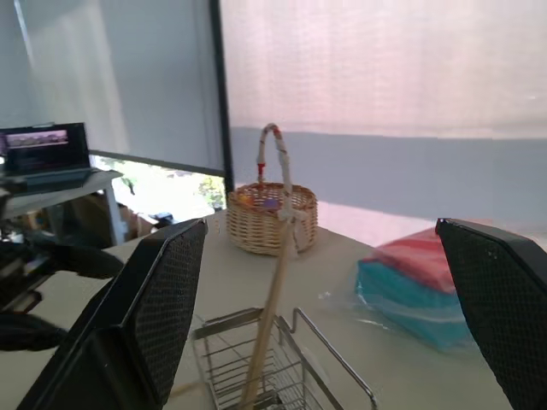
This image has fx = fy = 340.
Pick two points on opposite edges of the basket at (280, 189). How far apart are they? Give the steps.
Physical size ≈ 17.1 cm
Endpoints: (235, 189), (309, 189)
Size in the image = 309 − 235 = 74 px
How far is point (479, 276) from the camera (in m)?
0.082
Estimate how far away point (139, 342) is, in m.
0.061
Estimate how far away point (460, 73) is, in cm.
71.7
